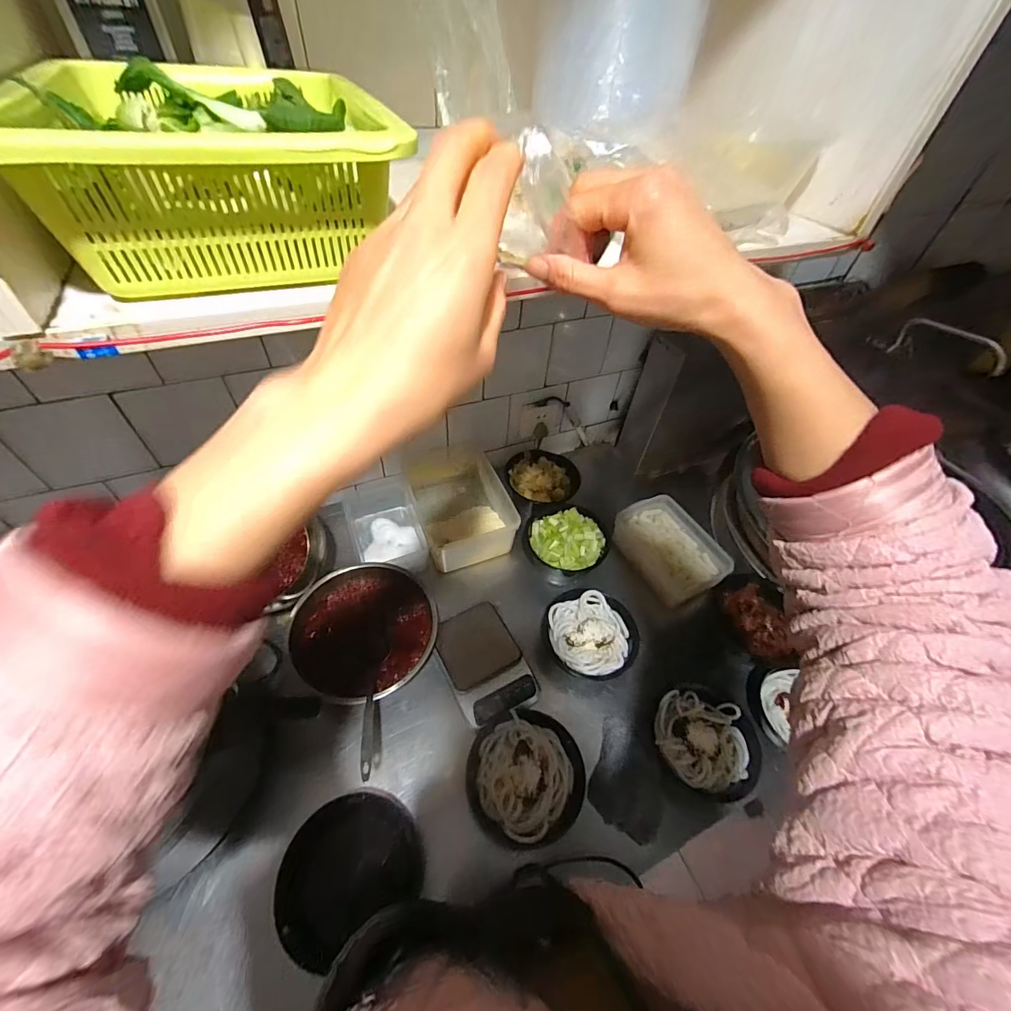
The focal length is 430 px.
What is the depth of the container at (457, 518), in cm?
95.5
